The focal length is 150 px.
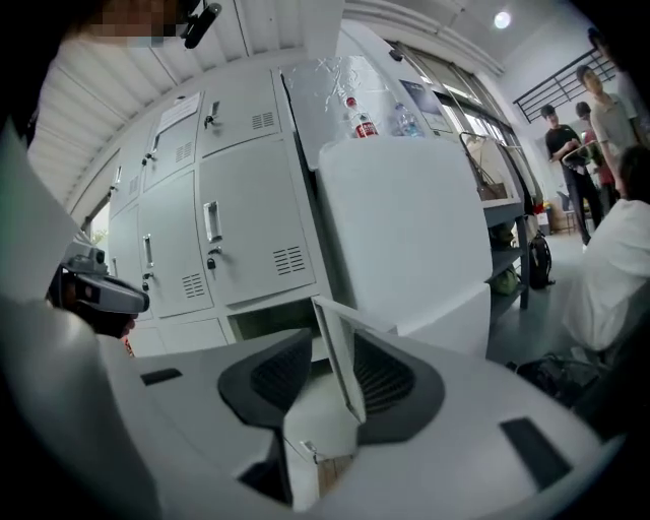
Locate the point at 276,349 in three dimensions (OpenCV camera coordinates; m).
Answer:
(-0.028, 0.051, 0.073)

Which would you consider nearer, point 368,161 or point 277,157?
point 368,161

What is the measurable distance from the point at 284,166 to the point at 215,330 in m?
0.505

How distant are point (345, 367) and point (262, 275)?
31.7 centimetres

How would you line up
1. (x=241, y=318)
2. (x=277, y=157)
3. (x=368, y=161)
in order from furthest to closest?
(x=241, y=318) → (x=277, y=157) → (x=368, y=161)

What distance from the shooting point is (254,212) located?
363 mm

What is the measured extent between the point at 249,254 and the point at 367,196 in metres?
0.319

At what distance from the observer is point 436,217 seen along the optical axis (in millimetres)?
356

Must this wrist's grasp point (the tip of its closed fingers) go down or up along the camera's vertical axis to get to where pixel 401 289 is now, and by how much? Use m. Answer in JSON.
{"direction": "down", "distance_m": 0.030}

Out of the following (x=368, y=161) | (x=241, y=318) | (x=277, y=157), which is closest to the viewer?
(x=368, y=161)

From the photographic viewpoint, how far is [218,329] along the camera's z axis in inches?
14.19

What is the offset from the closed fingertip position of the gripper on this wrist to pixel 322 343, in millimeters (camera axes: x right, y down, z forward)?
(-12, 267, 409)

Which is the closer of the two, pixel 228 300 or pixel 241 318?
pixel 228 300

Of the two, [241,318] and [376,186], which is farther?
[241,318]

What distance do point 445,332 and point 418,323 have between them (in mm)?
94

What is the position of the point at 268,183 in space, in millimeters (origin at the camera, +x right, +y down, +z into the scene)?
(-156, -193, 370)

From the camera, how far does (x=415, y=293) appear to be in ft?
1.163

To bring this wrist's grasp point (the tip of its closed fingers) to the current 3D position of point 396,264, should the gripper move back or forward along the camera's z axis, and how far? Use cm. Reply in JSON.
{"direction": "forward", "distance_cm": 24.1}

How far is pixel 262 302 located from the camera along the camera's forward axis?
371 mm

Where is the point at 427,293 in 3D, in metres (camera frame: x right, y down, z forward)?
(0.262, 0.097, 0.358)

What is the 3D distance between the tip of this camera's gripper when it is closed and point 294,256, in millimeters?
288

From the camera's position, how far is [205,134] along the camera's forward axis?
13.77 inches

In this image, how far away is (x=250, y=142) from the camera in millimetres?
365

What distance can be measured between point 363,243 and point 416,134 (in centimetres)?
42.4

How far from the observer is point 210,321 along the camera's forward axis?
0.358 meters

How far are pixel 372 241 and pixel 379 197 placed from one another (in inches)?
4.20

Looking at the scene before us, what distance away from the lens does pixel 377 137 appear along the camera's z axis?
1.108ft
